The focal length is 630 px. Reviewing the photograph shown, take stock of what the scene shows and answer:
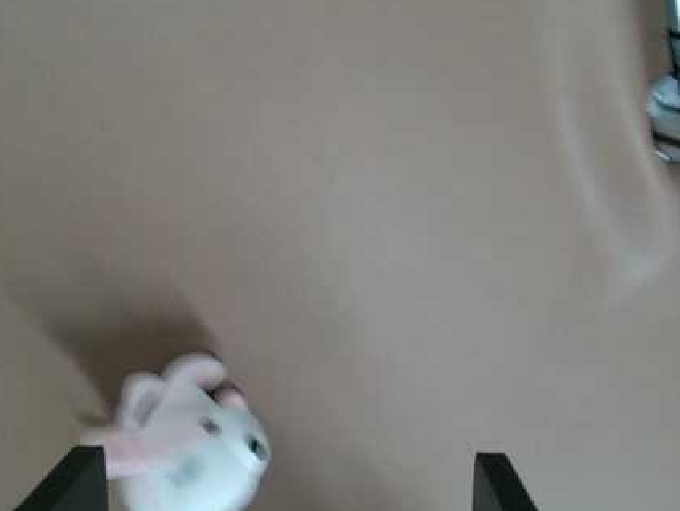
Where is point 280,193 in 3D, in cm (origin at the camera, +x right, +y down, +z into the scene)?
(-5.1, -5.3, 53.1)

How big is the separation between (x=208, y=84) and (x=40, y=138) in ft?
0.45

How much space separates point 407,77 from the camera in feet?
1.68

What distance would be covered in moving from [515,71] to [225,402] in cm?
37.4

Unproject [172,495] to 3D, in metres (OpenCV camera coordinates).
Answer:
(-0.126, 0.182, 0.467)

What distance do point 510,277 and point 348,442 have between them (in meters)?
0.24

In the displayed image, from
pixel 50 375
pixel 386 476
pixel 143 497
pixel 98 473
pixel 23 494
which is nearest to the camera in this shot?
pixel 98 473

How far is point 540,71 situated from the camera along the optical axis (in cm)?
52.9

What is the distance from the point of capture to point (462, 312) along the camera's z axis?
61.7cm

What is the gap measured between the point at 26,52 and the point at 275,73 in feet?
0.61

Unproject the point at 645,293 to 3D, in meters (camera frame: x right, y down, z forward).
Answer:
(0.312, 0.039, 0.639)

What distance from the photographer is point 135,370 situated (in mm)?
571

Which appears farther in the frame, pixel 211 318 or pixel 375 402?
pixel 375 402

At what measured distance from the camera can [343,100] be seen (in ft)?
1.67

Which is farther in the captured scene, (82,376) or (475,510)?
(82,376)

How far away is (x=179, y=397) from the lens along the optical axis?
1.693ft

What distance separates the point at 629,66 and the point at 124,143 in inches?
16.98

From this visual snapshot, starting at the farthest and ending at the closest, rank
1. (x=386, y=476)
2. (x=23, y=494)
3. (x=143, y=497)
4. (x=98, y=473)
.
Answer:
(x=386, y=476), (x=23, y=494), (x=143, y=497), (x=98, y=473)

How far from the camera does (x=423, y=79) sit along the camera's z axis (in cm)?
51.5

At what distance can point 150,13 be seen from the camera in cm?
45.9

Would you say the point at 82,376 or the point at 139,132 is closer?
the point at 139,132

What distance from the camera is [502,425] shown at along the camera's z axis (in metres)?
0.68

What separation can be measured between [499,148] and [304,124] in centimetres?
17.4
